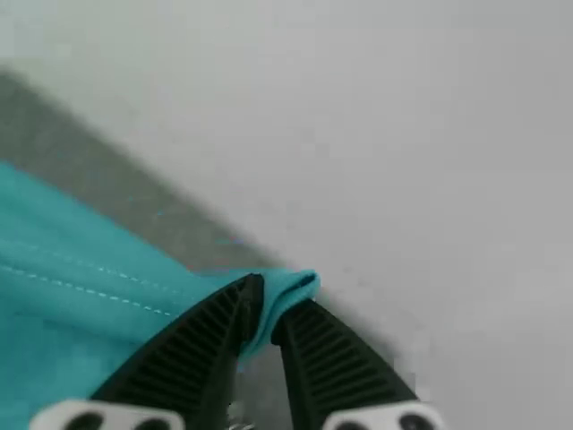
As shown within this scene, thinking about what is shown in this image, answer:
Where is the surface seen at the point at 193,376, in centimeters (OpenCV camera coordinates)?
(-2.2, 3.5, 8.8)

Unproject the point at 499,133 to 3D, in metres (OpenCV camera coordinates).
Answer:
(0.225, -0.090, 0.446)

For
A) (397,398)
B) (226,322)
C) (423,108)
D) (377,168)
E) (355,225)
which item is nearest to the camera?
(397,398)

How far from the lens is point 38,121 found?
0.468m

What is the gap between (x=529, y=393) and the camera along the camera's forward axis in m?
0.697

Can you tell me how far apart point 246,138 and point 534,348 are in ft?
1.793

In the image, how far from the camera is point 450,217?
1.714 feet

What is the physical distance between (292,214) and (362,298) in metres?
0.191

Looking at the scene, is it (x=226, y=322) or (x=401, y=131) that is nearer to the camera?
(x=226, y=322)

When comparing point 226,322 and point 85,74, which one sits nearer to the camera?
point 226,322

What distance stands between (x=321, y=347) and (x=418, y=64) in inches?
15.37

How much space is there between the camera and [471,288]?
59.1 cm

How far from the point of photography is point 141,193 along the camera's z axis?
51.5cm

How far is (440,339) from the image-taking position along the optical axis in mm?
668

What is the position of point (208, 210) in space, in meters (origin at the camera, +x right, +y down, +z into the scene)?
(-0.125, -0.008, 0.579)

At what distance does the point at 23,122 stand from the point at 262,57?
27.8 centimetres

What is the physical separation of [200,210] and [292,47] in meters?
0.256

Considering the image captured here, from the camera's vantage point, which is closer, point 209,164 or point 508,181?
point 508,181

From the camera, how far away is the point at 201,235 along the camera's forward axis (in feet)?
1.791

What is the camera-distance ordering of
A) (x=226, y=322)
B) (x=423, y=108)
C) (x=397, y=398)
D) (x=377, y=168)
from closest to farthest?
(x=397, y=398), (x=226, y=322), (x=423, y=108), (x=377, y=168)

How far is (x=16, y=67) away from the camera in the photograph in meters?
0.479

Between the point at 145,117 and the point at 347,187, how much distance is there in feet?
0.908

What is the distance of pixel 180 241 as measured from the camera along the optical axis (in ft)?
1.690
